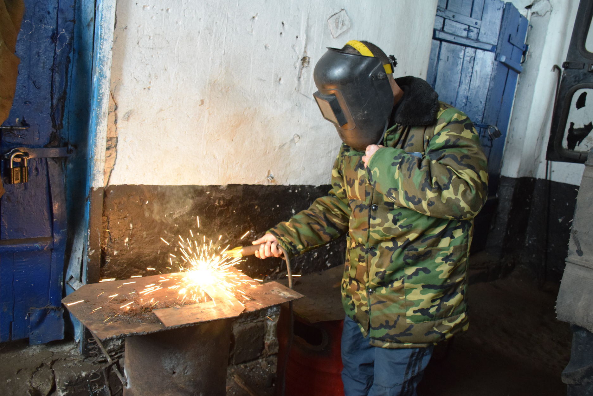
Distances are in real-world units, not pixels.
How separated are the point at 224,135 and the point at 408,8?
2002 millimetres

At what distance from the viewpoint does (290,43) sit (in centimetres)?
285

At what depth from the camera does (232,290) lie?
196 cm

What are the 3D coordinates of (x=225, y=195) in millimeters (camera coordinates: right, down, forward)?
(-470, -16, 2766)

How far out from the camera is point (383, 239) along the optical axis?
2006 mm

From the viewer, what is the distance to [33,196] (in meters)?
2.24

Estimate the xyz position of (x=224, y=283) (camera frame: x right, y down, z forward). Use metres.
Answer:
(-0.35, 0.42, 2.06)

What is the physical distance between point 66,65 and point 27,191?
2.26 feet

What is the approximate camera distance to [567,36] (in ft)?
16.6

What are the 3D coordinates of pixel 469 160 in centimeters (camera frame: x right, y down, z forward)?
(72, -15, 173)

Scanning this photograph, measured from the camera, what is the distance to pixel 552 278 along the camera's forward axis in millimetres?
5405

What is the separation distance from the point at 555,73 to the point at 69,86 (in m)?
5.28

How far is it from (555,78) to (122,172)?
16.9 feet

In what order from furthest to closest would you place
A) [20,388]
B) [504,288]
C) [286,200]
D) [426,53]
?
[504,288]
[426,53]
[286,200]
[20,388]

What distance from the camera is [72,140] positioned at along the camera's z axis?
2.32 m

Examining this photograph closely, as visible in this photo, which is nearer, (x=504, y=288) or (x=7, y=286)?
(x=7, y=286)

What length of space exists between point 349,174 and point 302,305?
1265mm

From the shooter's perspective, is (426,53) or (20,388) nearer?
(20,388)

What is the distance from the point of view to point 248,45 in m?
2.64

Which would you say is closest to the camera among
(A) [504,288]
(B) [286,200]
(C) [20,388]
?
(C) [20,388]

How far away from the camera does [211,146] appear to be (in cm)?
262

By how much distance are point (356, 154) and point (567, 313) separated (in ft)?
4.64
